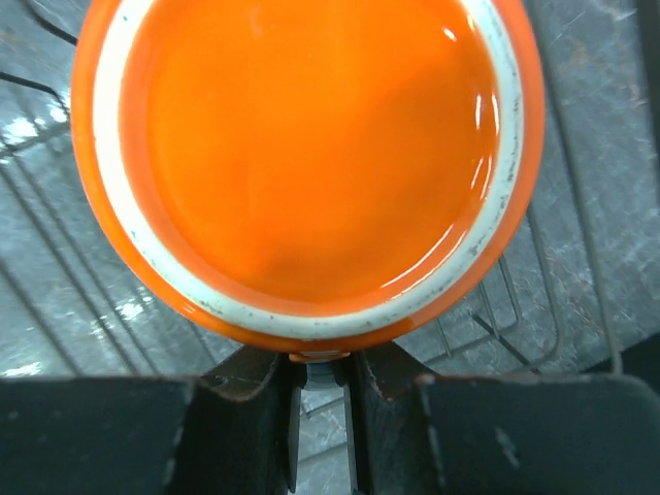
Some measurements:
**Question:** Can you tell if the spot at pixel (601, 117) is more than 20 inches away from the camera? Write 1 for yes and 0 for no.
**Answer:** 0

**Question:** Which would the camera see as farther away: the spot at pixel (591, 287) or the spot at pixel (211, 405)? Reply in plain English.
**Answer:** The more distant is the spot at pixel (591, 287).

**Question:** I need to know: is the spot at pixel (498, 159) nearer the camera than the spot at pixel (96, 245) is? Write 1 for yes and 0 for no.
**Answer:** 1

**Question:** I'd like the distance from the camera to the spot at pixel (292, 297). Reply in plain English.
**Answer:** 3.1 inches or so.

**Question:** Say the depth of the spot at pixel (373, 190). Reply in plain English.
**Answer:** Close to 3.0 inches.

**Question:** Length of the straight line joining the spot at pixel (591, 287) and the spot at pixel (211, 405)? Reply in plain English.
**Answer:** Around 11.2 inches, point to point.

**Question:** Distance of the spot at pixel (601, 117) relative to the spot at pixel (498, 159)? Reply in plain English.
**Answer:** About 8.2 inches.

